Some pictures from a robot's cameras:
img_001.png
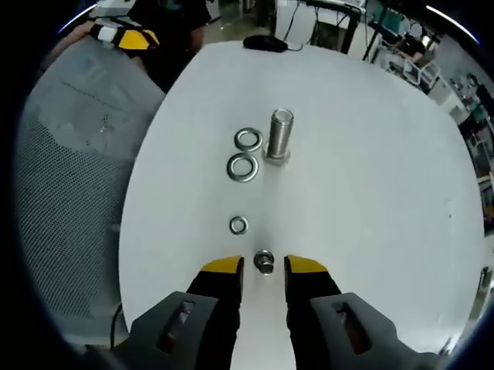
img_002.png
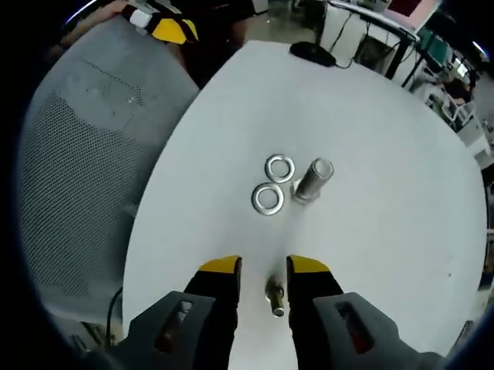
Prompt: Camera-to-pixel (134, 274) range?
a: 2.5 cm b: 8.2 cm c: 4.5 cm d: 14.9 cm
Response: d: 14.9 cm

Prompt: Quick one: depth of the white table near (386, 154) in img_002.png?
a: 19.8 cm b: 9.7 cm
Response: a: 19.8 cm

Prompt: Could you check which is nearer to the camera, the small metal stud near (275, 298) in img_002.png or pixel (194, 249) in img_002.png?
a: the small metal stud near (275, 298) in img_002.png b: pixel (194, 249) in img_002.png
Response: a: the small metal stud near (275, 298) in img_002.png

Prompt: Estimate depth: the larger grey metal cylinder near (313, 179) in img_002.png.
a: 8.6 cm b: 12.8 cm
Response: b: 12.8 cm

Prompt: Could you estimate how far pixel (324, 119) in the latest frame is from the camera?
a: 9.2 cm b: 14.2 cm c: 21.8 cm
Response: c: 21.8 cm

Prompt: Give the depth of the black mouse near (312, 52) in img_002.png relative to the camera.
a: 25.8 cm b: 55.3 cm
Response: a: 25.8 cm

